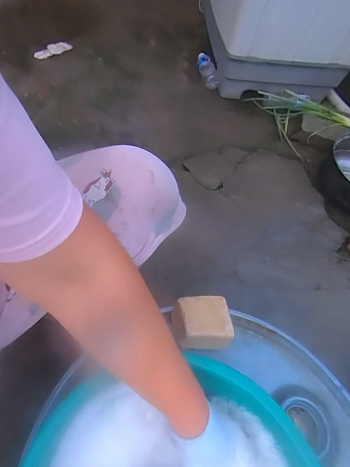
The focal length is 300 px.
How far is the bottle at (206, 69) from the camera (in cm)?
128.6
